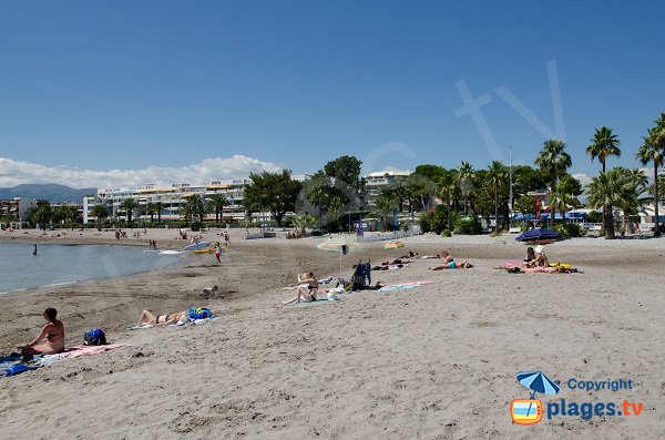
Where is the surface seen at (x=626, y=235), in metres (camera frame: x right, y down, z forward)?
(24.74, 1.30, 41.06)

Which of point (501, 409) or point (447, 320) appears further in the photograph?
point (447, 320)

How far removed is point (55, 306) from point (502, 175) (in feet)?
145

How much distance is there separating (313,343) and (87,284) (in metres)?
19.5

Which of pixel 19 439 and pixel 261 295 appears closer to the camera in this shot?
pixel 19 439

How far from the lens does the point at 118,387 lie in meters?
7.15

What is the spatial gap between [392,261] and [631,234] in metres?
27.0

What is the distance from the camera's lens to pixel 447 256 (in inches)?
850

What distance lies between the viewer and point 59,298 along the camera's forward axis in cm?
1917

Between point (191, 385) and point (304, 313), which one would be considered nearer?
point (191, 385)

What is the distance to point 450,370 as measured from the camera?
6590mm

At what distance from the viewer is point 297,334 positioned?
984 centimetres

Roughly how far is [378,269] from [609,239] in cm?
2312

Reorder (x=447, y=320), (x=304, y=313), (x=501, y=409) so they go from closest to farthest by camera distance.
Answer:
(x=501, y=409), (x=447, y=320), (x=304, y=313)

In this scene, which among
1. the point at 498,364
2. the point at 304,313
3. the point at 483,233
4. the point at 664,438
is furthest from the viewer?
the point at 483,233

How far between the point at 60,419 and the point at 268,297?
1153 cm

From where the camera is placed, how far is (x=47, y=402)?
22.4ft

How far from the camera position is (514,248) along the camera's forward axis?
115ft

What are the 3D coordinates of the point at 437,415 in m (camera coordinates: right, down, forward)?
(1.11, 2.07, 5.20)

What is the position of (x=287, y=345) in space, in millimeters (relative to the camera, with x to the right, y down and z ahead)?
(-821, 2290, 8930)

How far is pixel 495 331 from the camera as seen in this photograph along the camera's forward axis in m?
8.65

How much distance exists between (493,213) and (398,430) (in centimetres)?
6003

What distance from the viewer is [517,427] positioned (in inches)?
189
